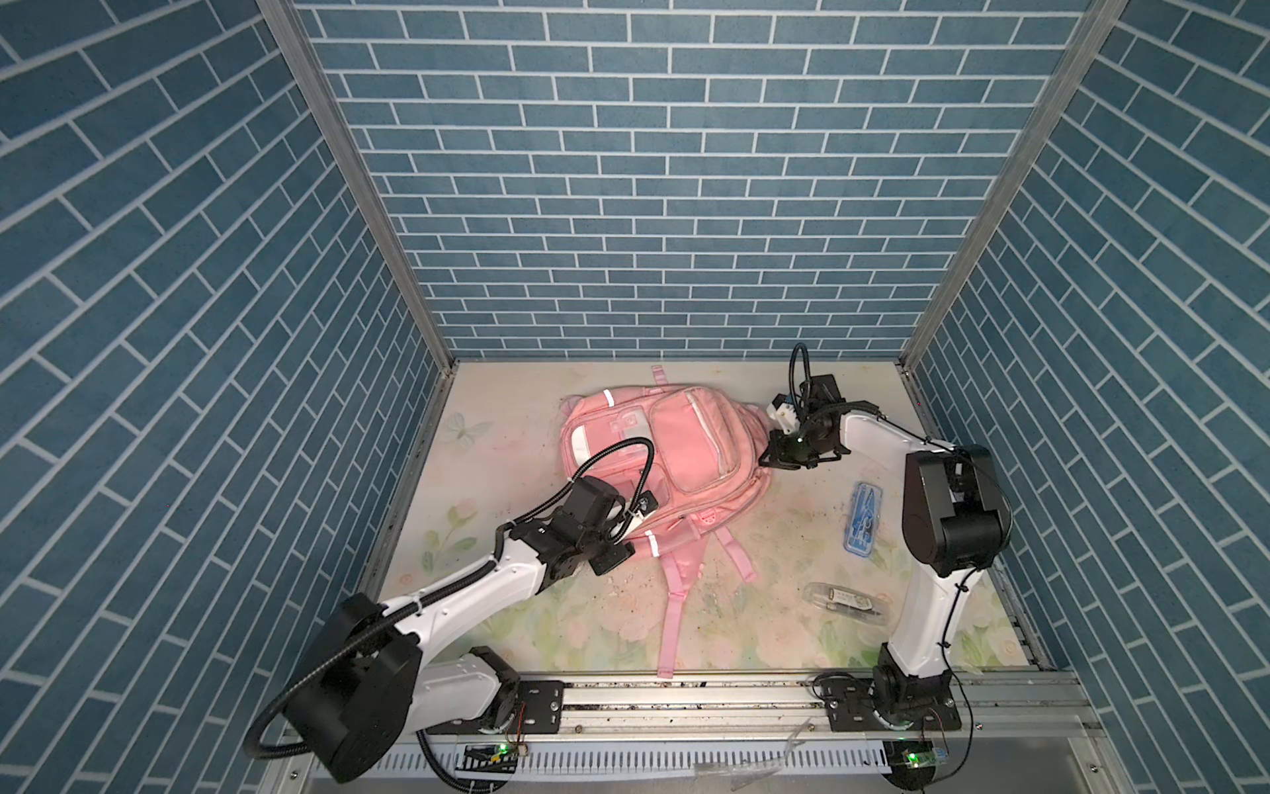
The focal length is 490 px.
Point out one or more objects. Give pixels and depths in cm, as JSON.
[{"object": "clear plastic pencil case", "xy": [869, 608], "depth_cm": 83.7}]
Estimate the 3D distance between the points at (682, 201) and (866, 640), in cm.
85.9
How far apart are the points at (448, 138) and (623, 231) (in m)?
0.348
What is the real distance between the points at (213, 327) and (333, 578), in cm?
46.0
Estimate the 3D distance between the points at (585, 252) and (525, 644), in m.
0.759
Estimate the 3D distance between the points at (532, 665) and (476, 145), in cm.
89.6
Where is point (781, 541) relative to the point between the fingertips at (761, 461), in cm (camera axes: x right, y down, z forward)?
2.6, 14.7, -5.7
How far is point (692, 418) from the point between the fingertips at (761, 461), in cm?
16.5
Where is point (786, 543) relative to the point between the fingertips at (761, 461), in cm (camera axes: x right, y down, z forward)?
3.5, 15.0, -6.0
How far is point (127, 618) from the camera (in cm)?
51.4
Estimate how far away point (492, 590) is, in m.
0.524
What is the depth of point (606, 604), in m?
0.859
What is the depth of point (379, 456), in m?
0.988
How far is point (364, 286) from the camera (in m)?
0.936
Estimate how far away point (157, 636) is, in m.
0.546
